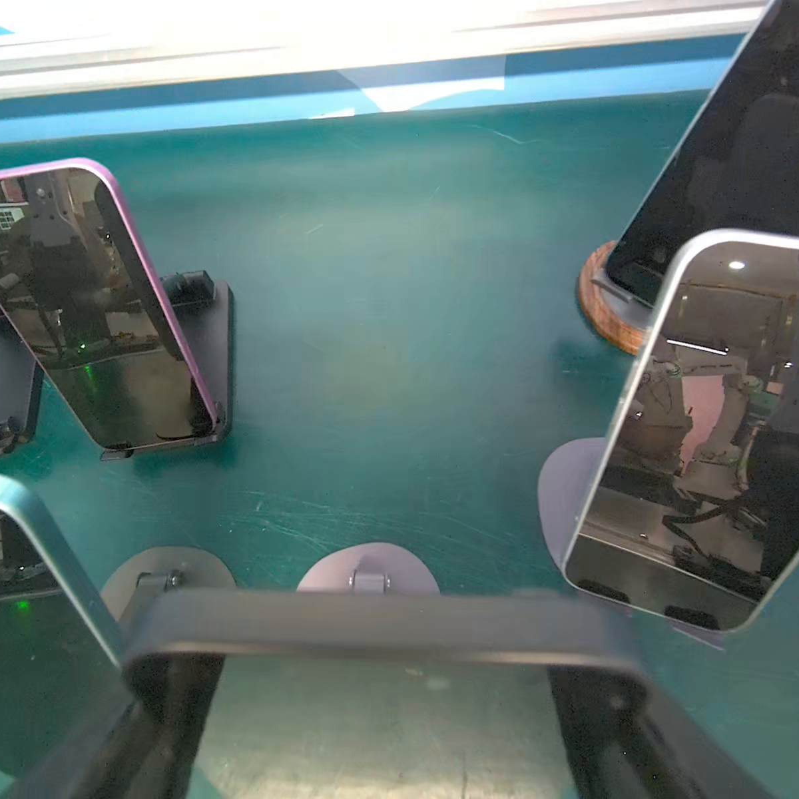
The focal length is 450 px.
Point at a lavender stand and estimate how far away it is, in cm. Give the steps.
Pixel: (366, 563)
Edge pixels: (311, 567), (428, 569)
Size in the image = √((428 − 311)² + (569 − 567)²) = 117 px
Physical size ≈ 6.4 cm
Depth = focal length × physical size ÷ size in the image = 450 × 6.4 ÷ 117 = 24.6 cm
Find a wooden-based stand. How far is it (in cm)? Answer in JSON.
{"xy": [600, 305], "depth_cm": 29.5}
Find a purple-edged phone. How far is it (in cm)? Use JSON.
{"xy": [73, 305], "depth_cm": 21.5}
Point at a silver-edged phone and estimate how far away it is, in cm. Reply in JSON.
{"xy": [777, 428], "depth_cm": 14.6}
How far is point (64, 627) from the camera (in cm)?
13.0
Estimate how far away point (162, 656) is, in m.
0.061
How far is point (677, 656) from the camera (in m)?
0.216
